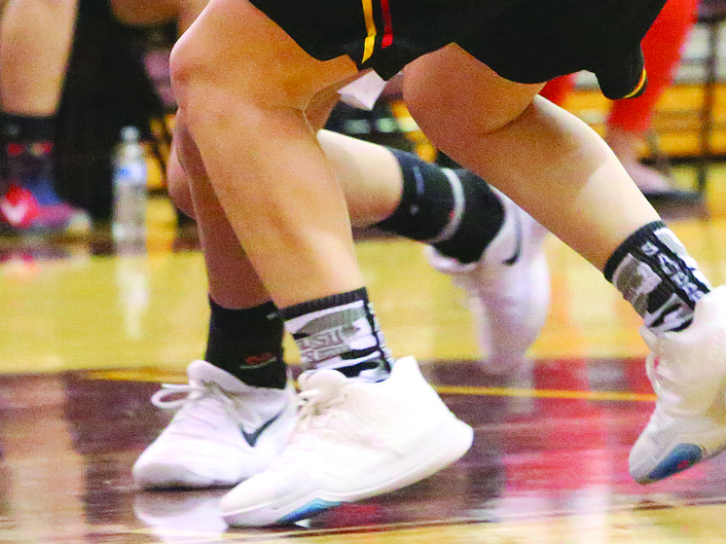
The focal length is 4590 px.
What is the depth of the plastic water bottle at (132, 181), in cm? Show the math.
Opposite edges: (130, 126), (129, 251)
Actual span ≈ 36.2 cm
Span in the image = √((130 − 129)² + (251 − 126)²) = 125 px
Distance = focal length × actual span ÷ span in the image = 4590 × 36.2 ÷ 125 = 1329.3 cm
